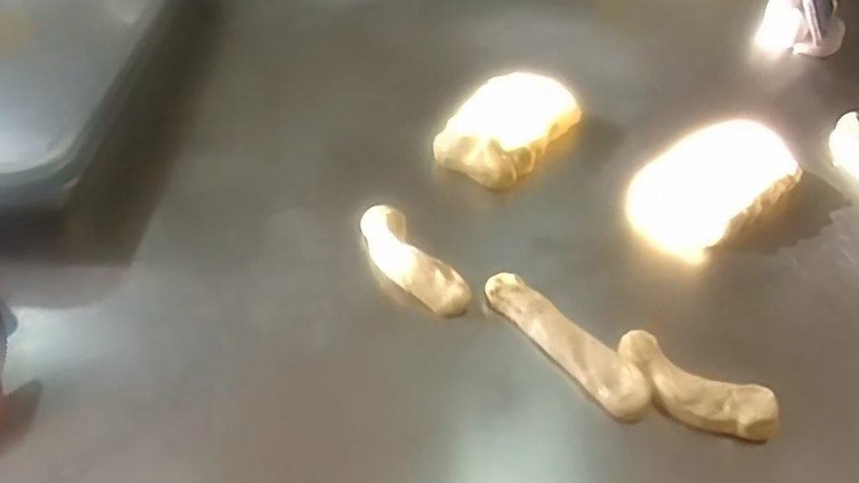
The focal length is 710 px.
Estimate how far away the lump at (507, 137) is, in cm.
81.1
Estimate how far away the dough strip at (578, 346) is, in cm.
61.6
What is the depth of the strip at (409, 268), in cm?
66.0
